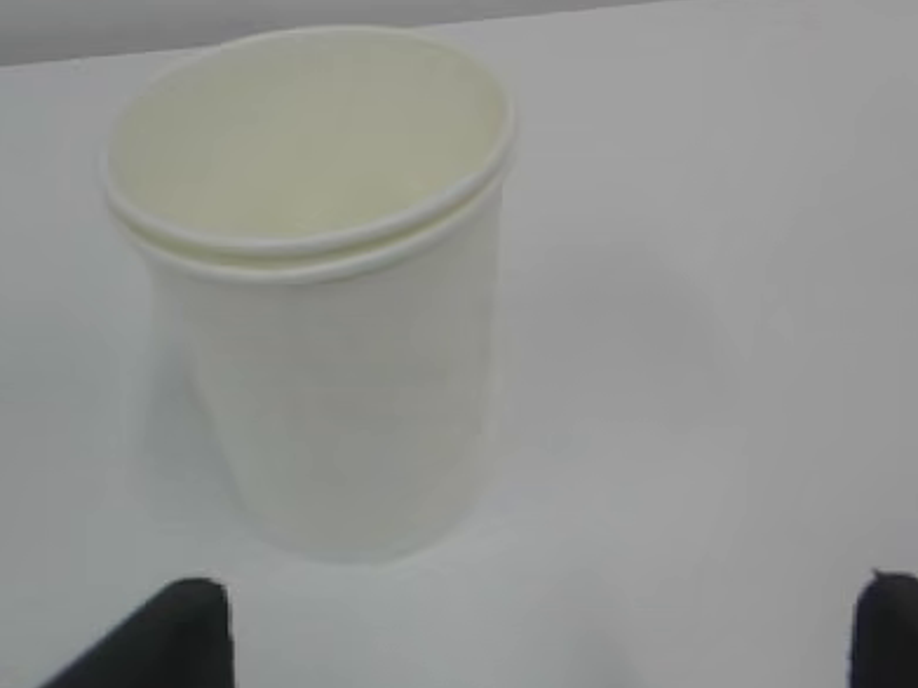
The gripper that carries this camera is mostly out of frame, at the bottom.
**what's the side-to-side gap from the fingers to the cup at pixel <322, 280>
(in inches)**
Roughly 1.3 inches left for the cup at pixel <322, 280>.

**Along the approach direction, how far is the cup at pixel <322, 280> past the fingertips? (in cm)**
7.2 centimeters forward.

